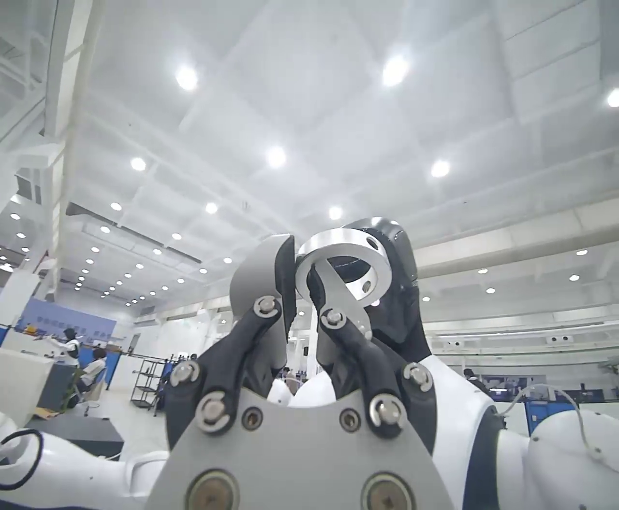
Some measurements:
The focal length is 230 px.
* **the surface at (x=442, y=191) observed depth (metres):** 4.80
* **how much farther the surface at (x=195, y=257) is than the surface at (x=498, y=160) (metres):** 3.20
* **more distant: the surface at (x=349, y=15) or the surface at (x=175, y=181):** surface at (x=175, y=181)
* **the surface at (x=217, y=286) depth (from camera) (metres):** 8.20
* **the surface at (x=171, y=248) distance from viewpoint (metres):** 7.18
